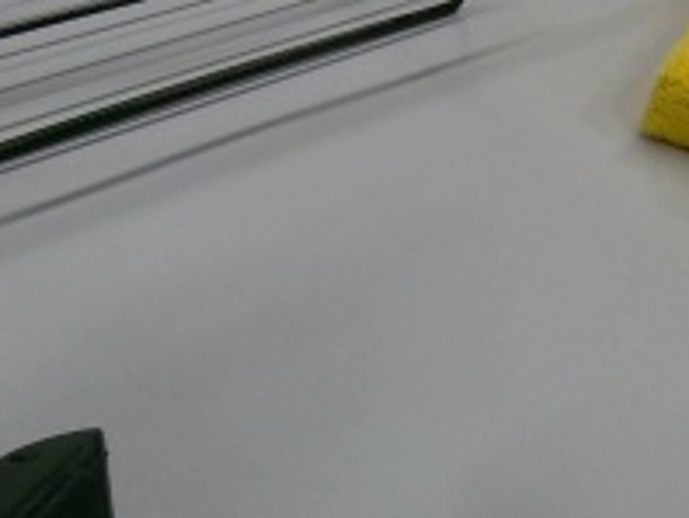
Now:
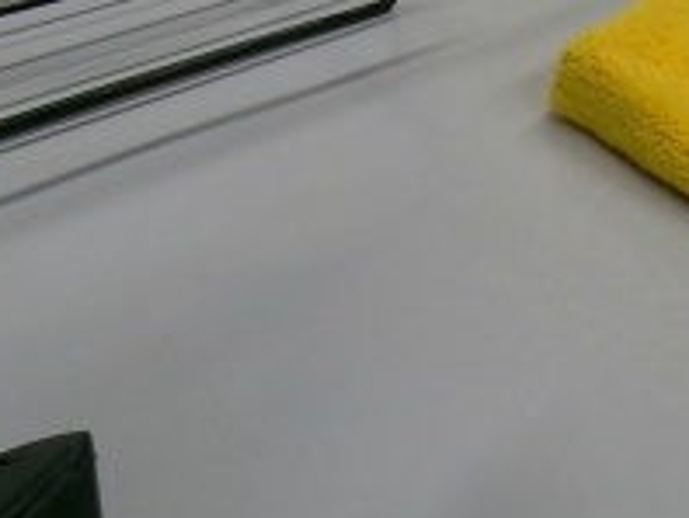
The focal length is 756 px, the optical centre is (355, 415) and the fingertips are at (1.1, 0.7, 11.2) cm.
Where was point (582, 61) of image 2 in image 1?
[682, 83]
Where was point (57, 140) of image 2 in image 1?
[145, 131]
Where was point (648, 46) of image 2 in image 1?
out of view
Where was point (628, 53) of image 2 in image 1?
out of view
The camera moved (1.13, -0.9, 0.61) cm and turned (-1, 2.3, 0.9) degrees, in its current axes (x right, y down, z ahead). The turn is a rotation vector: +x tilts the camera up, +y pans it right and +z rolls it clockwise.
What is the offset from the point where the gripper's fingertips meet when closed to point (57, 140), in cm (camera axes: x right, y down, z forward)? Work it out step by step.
Same point in image 1: (145, 131)
Lens distortion: small
Without the rotation = (145, 131) rotated by (1, -2.3, -0.9) degrees = (106, 116)
Shift in x = 106 - 57 = 49 px
Pixels from centre = 106 - 355 = -249 px
Depth = (focal length * move right - pixels from centre * move ahead) / shift = (756 * 1.13 - (-249) * 0.61) / 49 = (854.28 - (-151.89)) / 49 = 1006.17 / 49 = 20.5 cm
Right of the camera = (x - centre x) * depth / focal length = (57 - 355) * 20.5 / 756 = -8.1 cm
Down from the camera = (y - centre y) * depth / focal length = (140 - 415) * 20.5 / 756 = -7.5 cm
From the fingertips = (right, down, depth) - fingertips = (-8.1, -7.5, 20.5) - (1.1, 0.7, 11.2) = (-9.2, -8.2, 9.3) cm
Between the fingers? no
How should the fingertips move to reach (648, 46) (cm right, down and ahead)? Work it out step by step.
Same point in image 1: out of view, so can't triangulate
Estimated depth: about 22.0 cm
Right of the camera: about 8.6 cm
Down from the camera: about -10.9 cm
From the fingertips = (right, down, depth) - fingertips = (8.6, -10.9, 22.0) - (1.1, 0.7, 11.2) = (7.5, -11.6, 10.8) cm
Between the fingers? no
